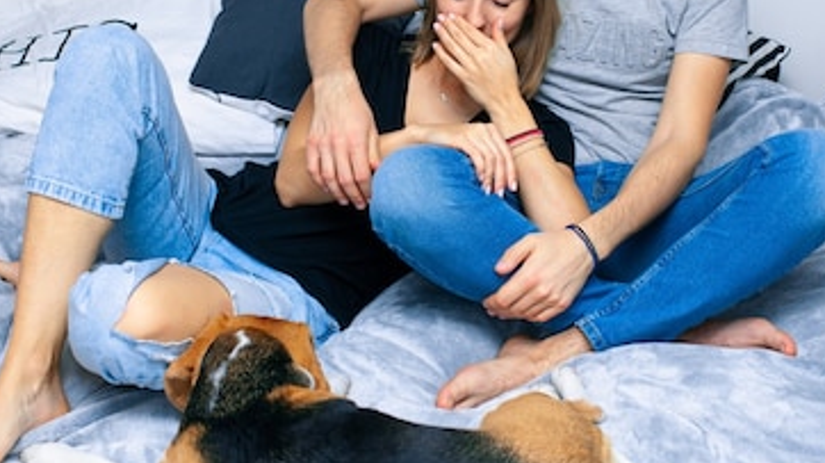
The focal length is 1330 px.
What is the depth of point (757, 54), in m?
2.609
